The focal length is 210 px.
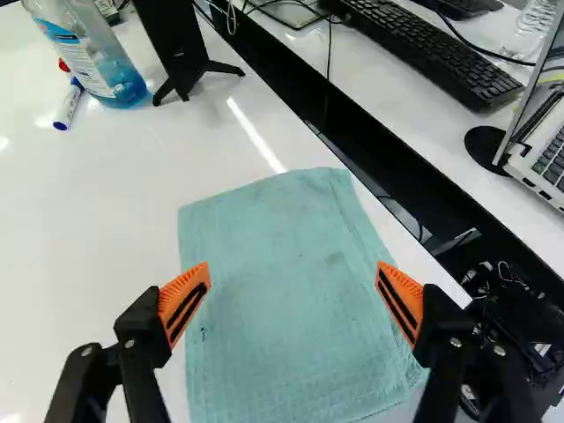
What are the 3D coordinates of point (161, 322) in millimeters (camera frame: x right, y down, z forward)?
(-71, 56, 116)

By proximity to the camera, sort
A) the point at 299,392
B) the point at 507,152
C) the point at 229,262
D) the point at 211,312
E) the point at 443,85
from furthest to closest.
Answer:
the point at 443,85, the point at 507,152, the point at 229,262, the point at 211,312, the point at 299,392

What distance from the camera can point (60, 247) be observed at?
0.227 metres

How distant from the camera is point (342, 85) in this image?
34.0cm

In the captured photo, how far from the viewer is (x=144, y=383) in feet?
0.285

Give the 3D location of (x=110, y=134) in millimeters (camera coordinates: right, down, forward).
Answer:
(-262, -125, 302)

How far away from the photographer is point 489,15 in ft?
1.504

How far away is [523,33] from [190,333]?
2.107ft

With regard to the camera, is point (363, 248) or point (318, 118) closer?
point (363, 248)

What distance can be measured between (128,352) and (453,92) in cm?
47.6

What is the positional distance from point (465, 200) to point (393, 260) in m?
0.132

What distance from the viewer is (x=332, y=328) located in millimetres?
183

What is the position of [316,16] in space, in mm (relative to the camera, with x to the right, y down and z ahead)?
(54, -421, 427)

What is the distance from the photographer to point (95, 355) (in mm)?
100

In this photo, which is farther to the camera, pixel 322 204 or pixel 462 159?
pixel 462 159

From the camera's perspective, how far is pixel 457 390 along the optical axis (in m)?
0.084

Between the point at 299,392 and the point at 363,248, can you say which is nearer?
the point at 299,392

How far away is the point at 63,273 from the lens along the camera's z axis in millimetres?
214

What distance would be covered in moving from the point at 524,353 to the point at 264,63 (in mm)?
1160

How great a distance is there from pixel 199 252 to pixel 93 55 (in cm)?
28.9

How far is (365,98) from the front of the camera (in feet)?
1.069

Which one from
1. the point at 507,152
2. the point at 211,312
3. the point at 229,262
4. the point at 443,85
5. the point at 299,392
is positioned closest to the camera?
the point at 299,392

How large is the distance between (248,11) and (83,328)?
62.1cm
